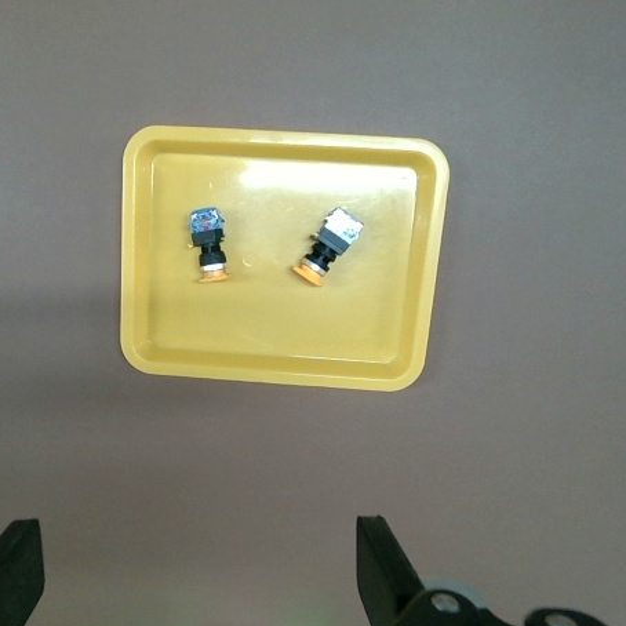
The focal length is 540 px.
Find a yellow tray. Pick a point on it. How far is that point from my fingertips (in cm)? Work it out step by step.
Where the fingertips would meet: pixel (199, 527), depth ~ 16.4 cm
Yellow tray: pixel (261, 324), depth ~ 60.8 cm
Forward = object depth - fingertip depth = 60.8 - 16.4 = 44.4 cm
Right of the fingertips ~ 4.1 cm
Down from the fingertips ~ -6.9 cm
Distance = sqrt(forward**2 + right**2 + down**2) = sqrt(44.4**2 + 4.1**2 + (-6.9)**2) = 45.1 cm
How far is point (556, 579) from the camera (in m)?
0.642
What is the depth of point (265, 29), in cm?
54.3
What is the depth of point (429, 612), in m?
0.102
